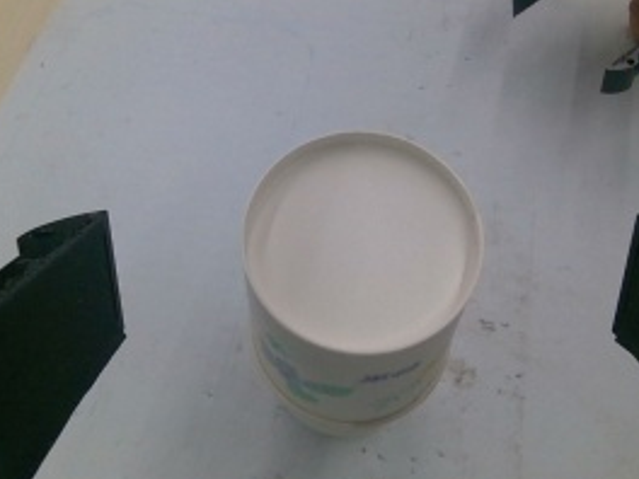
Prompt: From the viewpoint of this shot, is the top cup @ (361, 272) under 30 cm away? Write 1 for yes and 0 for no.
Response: 1

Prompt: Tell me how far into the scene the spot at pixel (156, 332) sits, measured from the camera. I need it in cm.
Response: About 29.4 cm from the camera.

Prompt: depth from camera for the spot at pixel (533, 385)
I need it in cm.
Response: Estimated at 28.1 cm.

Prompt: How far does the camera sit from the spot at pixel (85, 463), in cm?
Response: Roughly 26.8 cm.

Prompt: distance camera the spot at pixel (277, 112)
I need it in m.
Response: Around 0.352 m.

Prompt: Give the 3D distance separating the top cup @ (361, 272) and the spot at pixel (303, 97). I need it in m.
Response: Looks like 0.263 m.

